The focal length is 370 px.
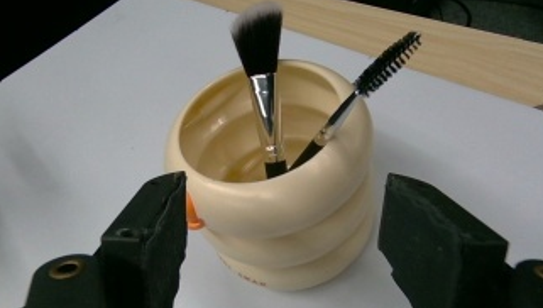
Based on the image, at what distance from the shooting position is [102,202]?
298 mm

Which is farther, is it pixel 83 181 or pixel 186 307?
pixel 83 181

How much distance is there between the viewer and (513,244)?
0.211 metres

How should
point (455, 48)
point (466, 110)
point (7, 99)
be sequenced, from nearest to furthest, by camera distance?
point (466, 110)
point (455, 48)
point (7, 99)

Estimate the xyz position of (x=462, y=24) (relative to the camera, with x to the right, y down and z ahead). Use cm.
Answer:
(72.6, -49.2, 146.7)

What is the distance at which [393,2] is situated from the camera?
4.586ft

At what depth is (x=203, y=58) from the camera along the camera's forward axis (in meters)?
0.399

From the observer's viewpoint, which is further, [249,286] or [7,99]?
[7,99]

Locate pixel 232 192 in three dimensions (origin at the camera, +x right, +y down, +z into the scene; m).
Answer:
(-0.016, 0.016, 0.152)

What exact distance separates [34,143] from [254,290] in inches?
11.77

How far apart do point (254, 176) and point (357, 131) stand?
10.4cm

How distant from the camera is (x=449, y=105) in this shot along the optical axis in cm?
28.4

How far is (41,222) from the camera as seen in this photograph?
0.300 m

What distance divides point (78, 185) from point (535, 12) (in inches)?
65.53

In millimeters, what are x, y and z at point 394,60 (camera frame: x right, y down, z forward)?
(41, -31, 126)

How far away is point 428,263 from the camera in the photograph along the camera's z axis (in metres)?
0.079

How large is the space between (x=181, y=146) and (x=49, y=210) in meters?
0.203

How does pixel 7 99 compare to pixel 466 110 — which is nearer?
pixel 466 110

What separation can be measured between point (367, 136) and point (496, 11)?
1.631m

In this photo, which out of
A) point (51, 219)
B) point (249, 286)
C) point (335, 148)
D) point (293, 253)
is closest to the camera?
point (335, 148)

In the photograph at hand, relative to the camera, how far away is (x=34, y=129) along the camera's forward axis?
0.389 metres

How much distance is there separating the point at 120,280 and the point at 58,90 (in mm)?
440

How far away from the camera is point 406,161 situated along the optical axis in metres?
0.260
